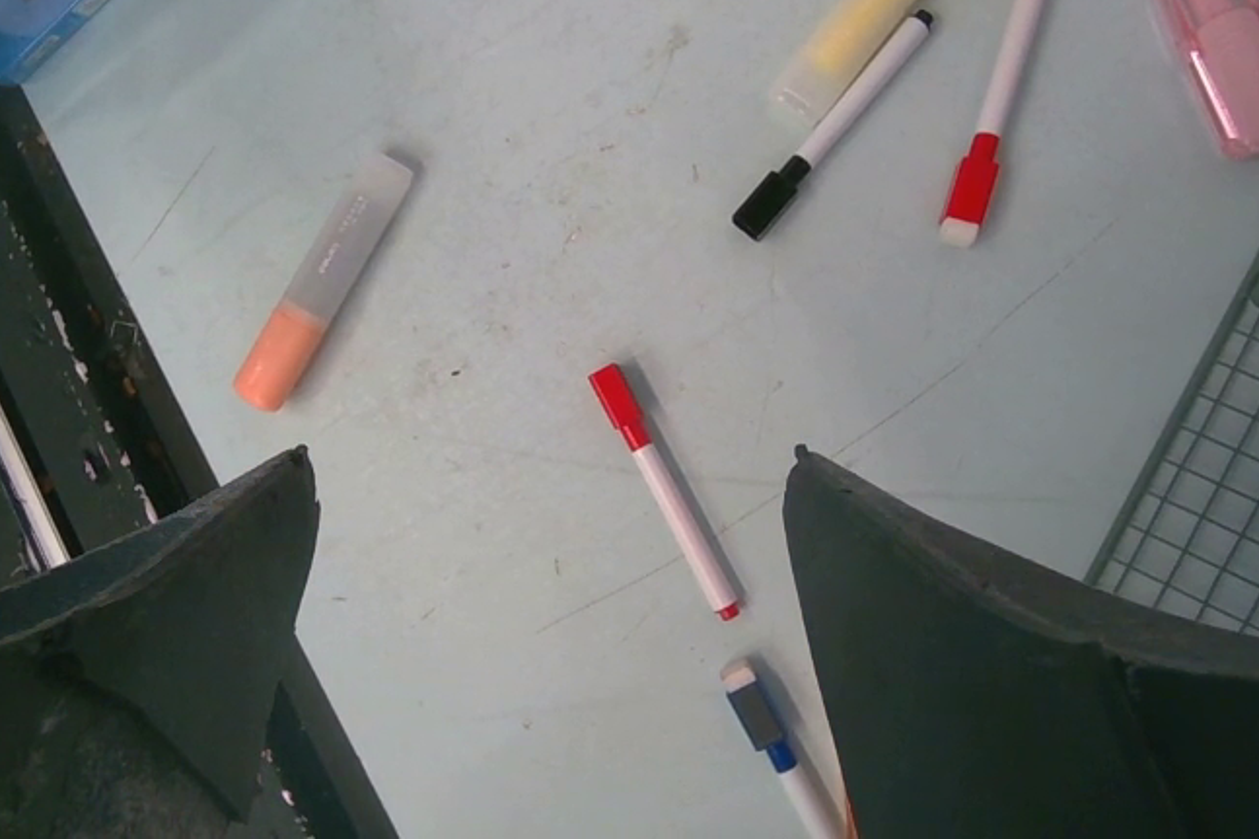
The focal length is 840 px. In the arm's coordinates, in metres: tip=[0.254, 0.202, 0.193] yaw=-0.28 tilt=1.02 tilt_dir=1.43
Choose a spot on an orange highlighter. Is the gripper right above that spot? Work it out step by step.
Orange highlighter: pixel (290, 341)
Spot straight below the gripper: (653, 465)
Offset right in the image ≈ -0.148 m
Offset up in the image ≈ 0.051 m
Image right, in the arm's axes = (cos(yaw), sin(yaw)) = (cos(-0.28), sin(-0.28)) = (0.961, -0.276)
Image up, in the arm's axes = (-sin(yaw), cos(yaw)) = (0.276, 0.961)
Move = offset right × image right + offset up × image up = -0.148 × (0.961, -0.276) + 0.051 × (0.276, 0.961) = (-0.128, 0.090) m
Target = tip + move = (0.254, 0.202) + (-0.128, 0.090) = (0.126, 0.292) m
Length of the move = √((-0.128)² + 0.090²) = 0.156 m
Lined up (within 0.02 m)? 0.156 ≥ 0.02, so no
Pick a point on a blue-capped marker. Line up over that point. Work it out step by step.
Blue-capped marker: pixel (748, 701)
Spot straight below the gripper: (653, 465)
Offset right in the image ≈ 0.033 m
Offset up in the image ≈ -0.085 m
Image right, in the arm's axes = (cos(yaw), sin(yaw)) = (cos(-0.28), sin(-0.28)) = (0.961, -0.276)
Image up, in the arm's axes = (-sin(yaw), cos(yaw)) = (0.276, 0.961)
Move = offset right × image right + offset up × image up = 0.033 × (0.961, -0.276) + (-0.085) × (0.276, 0.961) = (0.008, -0.091) m
Target = tip + move = (0.254, 0.202) + (0.008, -0.091) = (0.262, 0.111) m
Length of the move = √(0.008² + (-0.091)²) = 0.091 m
Lined up before the move (within 0.02 m)? 0.091 ≥ 0.02, so no
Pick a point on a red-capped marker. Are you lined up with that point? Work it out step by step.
Red-capped marker: pixel (610, 386)
Spot straight below the gripper: (653, 465)
Offset right in the image ≈ -0.016 m
Offset up in the image ≈ 0.030 m
Image right, in the arm's axes = (cos(yaw), sin(yaw)) = (cos(-0.28), sin(-0.28)) = (0.961, -0.276)
Image up, in the arm's axes = (-sin(yaw), cos(yaw)) = (0.276, 0.961)
Move = offset right × image right + offset up × image up = -0.016 × (0.961, -0.276) + 0.030 × (0.276, 0.961) = (-0.007, 0.033) m
Target = tip + move = (0.254, 0.202) + (-0.007, 0.033) = (0.247, 0.235) m
Length of the move = √((-0.007)² + 0.033²) = 0.034 m
Lined up (within 0.02 m)? 0.034 ≥ 0.02, so no
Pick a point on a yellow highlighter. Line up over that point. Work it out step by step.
Yellow highlighter: pixel (839, 55)
Spot straight below the gripper: (653, 465)
Offset right in the image ≈ 0.072 m
Offset up in the image ≈ 0.151 m
Image right, in the arm's axes = (cos(yaw), sin(yaw)) = (cos(-0.28), sin(-0.28)) = (0.961, -0.276)
Image up, in the arm's axes = (-sin(yaw), cos(yaw)) = (0.276, 0.961)
Move = offset right × image right + offset up × image up = 0.072 × (0.961, -0.276) + 0.151 × (0.276, 0.961) = (0.111, 0.125) m
Target = tip + move = (0.254, 0.202) + (0.111, 0.125) = (0.365, 0.327) m
Length of the move = √(0.111² + 0.125²) = 0.167 m
Lined up before the move (within 0.02 m)? 0.167 ≥ 0.02, so no
